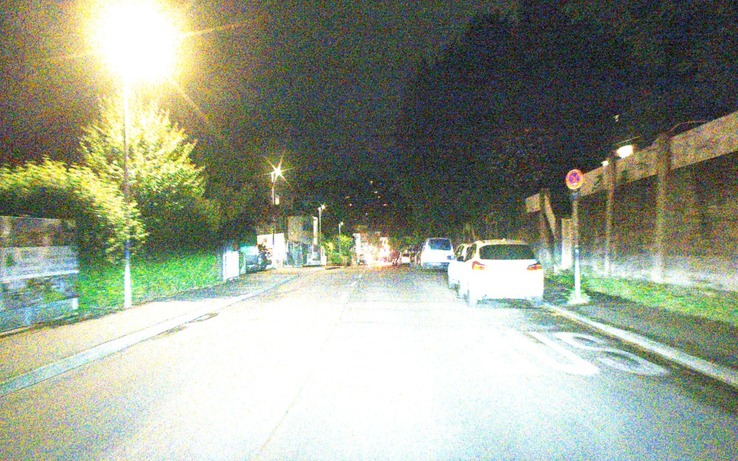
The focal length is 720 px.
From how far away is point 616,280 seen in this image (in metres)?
17.9

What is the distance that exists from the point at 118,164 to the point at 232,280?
35.6 ft

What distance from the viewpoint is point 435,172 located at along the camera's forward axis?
4954cm

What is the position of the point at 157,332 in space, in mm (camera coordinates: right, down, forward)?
(-3917, 1796, 13242)

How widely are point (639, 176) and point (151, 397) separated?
13.5 metres

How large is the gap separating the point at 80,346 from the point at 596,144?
25.4 meters

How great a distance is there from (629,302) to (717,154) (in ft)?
11.3

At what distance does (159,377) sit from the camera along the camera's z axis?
8.41 meters

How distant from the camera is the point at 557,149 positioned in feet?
102

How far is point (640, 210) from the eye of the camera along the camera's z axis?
54.9 feet

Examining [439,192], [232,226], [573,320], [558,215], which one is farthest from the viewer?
[439,192]

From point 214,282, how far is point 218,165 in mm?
4907

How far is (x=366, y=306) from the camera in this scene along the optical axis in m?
16.5

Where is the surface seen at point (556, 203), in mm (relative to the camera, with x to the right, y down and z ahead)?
(7812, -1073, 29716)

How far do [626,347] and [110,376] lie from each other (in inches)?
277

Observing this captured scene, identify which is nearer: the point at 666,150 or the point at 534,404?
the point at 534,404

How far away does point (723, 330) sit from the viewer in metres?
10.4

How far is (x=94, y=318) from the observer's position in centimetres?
1420

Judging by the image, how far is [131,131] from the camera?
18.2m

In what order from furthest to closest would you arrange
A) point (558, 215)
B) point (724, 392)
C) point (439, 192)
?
point (439, 192) > point (558, 215) > point (724, 392)

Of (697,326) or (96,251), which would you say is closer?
(697,326)

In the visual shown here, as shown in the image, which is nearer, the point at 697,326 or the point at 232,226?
the point at 697,326

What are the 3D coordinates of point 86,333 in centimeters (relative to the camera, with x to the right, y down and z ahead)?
(-472, 164, 1199)
